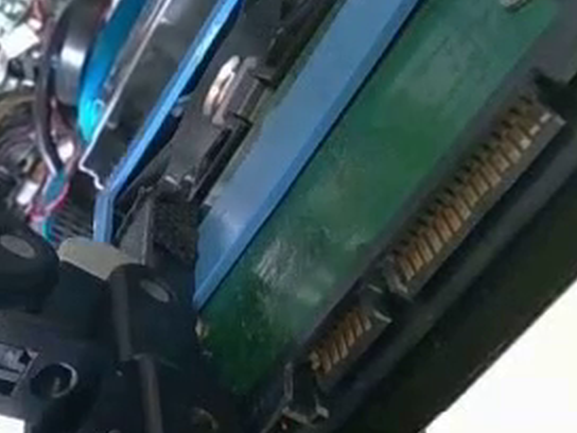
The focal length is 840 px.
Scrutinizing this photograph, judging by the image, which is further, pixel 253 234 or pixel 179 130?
pixel 179 130

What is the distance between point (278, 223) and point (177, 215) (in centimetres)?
2.9

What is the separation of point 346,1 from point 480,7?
0.035 meters

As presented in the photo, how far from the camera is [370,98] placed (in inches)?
4.65

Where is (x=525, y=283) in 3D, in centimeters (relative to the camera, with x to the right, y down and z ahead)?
(2.5, 0.7, 9.4)

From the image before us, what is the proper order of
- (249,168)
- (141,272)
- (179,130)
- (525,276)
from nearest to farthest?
(525,276) → (141,272) → (249,168) → (179,130)

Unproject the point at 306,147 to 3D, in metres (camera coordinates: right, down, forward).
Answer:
(0.002, -0.010, 0.124)

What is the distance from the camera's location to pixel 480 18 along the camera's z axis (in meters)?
0.104

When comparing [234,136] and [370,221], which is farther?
[234,136]

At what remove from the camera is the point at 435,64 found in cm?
10.7

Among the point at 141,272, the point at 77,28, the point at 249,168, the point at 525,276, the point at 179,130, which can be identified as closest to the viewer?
the point at 525,276

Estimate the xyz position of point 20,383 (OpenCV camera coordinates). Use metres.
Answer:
(-0.034, 0.021, 0.101)

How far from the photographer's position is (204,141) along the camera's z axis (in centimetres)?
16.7

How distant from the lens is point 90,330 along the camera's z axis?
106 millimetres

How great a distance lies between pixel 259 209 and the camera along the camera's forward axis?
0.128 meters

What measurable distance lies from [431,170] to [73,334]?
0.156ft

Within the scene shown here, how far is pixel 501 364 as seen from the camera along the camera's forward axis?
459 mm

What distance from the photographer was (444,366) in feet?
0.326

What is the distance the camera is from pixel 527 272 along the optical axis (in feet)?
0.307

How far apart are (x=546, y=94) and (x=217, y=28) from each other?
108 mm

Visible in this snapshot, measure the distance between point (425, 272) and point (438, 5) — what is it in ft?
0.120

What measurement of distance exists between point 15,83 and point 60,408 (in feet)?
0.708

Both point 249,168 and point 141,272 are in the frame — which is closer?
point 141,272
